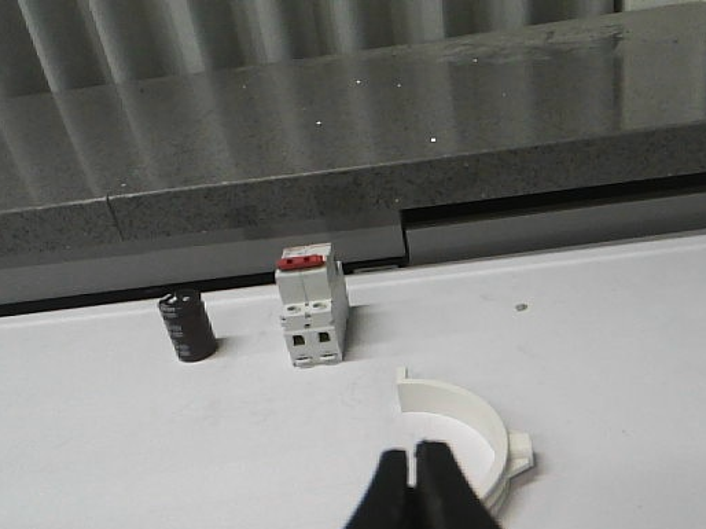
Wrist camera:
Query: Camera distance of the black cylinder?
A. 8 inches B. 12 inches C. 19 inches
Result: C
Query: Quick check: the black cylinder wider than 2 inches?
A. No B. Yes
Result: A
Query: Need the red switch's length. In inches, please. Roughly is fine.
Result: 3 inches
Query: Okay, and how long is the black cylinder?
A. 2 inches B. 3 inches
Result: A
